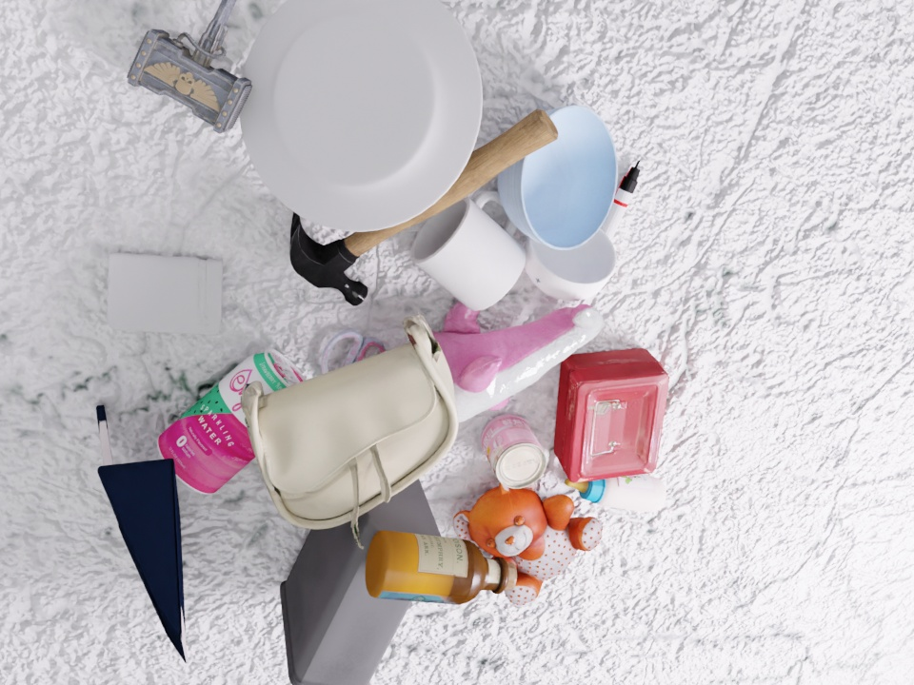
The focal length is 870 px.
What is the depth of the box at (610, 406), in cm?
110.1
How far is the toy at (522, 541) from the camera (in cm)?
114.3
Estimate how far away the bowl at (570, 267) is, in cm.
98.8
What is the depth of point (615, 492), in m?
1.149
